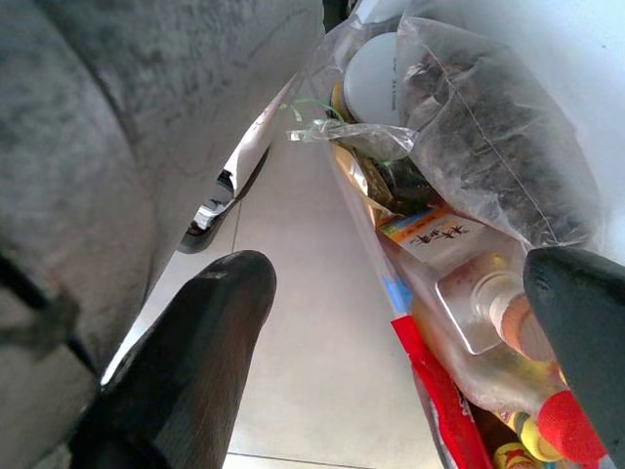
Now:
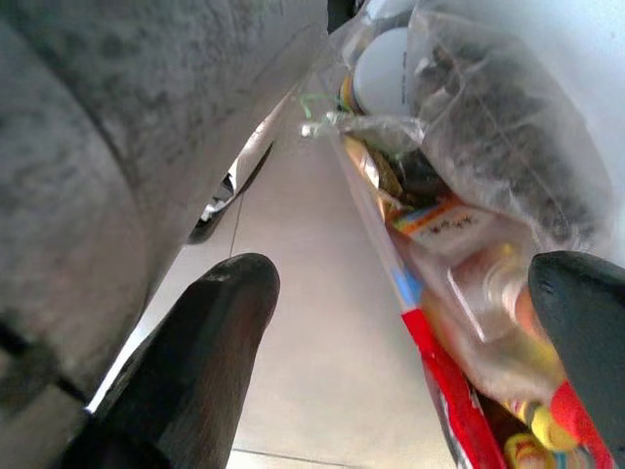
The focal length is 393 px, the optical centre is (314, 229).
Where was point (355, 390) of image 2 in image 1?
[358, 392]
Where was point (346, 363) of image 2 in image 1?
[348, 366]
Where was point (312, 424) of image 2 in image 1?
[315, 427]
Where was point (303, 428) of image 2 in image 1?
[307, 431]
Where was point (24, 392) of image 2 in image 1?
on the gripper
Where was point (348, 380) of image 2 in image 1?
[350, 383]
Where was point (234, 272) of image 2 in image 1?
on the gripper
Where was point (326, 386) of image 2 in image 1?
[329, 389]
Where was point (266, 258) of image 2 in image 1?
on the gripper
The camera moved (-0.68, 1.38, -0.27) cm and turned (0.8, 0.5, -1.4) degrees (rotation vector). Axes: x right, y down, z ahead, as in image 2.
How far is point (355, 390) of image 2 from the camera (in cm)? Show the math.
Same point in image 1: (358, 392)
Lens distortion: small
Corrected for the turn = (358, 392) rotated by (-0.8, -0.5, 1.4) degrees = (351, 399)
Shift in y = 399 - 390 = 9 px, too small to triangulate
Depth by eye: about 61.0 cm
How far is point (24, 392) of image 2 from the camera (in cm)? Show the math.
Same point in image 1: it moves with the camera, so can't triangulate
Depth by eye: about 5.7 cm
